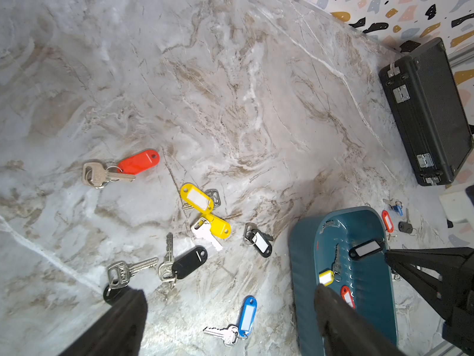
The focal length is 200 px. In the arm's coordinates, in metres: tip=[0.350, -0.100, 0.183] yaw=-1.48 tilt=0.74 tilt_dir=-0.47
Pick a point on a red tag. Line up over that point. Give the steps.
Red tag: at (140, 162)
Spot straight below the gripper: (171, 248)
Offset right in the image ≈ -0.039 m
Offset up in the image ≈ 0.096 m
Image right, in the arm's axes = (cos(yaw), sin(yaw)) = (cos(-1.48), sin(-1.48)) = (0.091, -0.996)
Image up, in the arm's axes = (-sin(yaw), cos(yaw)) = (0.996, 0.091)
Move = offset right · image right + offset up · image up = -0.039 · (0.091, -0.996) + 0.096 · (0.996, 0.091) = (0.092, 0.048) m
Goal = tip + move = (0.350, -0.100) + (0.092, 0.048) = (0.442, -0.052) m
Length of the move = √(0.092² + 0.048²) = 0.104 m
Lined up already (within 0.02 m)? 0.104 ≥ 0.02, so no
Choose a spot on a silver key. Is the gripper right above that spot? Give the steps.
Silver key: at (227, 334)
Spot straight below the gripper: (171, 248)
Offset right in the image ≈ 0.077 m
Offset up in the image ≈ -0.110 m
Image right, in the arm's axes = (cos(yaw), sin(yaw)) = (cos(-1.48), sin(-1.48)) = (0.091, -0.996)
Image up, in the arm's axes = (-sin(yaw), cos(yaw)) = (0.996, 0.091)
Move = offset right · image right + offset up · image up = 0.077 · (0.091, -0.996) + (-0.110) · (0.996, 0.091) = (-0.103, -0.087) m
Goal = tip + move = (0.350, -0.100) + (-0.103, -0.087) = (0.247, -0.187) m
Length of the move = √((-0.103)² + (-0.087)²) = 0.135 m
Lined up (within 0.02 m)? 0.135 ≥ 0.02, so no
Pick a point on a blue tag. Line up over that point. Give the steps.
Blue tag: at (250, 304)
Spot straight below the gripper: (171, 248)
Offset right in the image ≈ 0.112 m
Offset up in the image ≈ -0.080 m
Image right, in the arm's axes = (cos(yaw), sin(yaw)) = (cos(-1.48), sin(-1.48)) = (0.091, -0.996)
Image up, in the arm's axes = (-sin(yaw), cos(yaw)) = (0.996, 0.091)
Move = offset right · image right + offset up · image up = 0.112 · (0.091, -0.996) + (-0.080) · (0.996, 0.091) = (-0.069, -0.119) m
Goal = tip + move = (0.350, -0.100) + (-0.069, -0.119) = (0.281, -0.219) m
Length of the move = √((-0.069)² + (-0.119)²) = 0.138 m
Lined up already (within 0.02 m)? 0.138 ≥ 0.02, so no
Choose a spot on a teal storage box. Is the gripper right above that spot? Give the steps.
Teal storage box: at (353, 225)
Spot straight below the gripper: (171, 248)
Offset right in the image ≈ 0.319 m
Offset up in the image ≈ 0.018 m
Image right, in the arm's axes = (cos(yaw), sin(yaw)) = (cos(-1.48), sin(-1.48)) = (0.091, -0.996)
Image up, in the arm's axes = (-sin(yaw), cos(yaw)) = (0.996, 0.091)
Move = offset right · image right + offset up · image up = 0.319 · (0.091, -0.996) + 0.018 · (0.996, 0.091) = (0.047, -0.316) m
Goal = tip + move = (0.350, -0.100) + (0.047, -0.316) = (0.397, -0.416) m
Length of the move = √(0.047² + (-0.316)²) = 0.319 m
Lined up (within 0.02 m)? 0.319 ≥ 0.02, so no
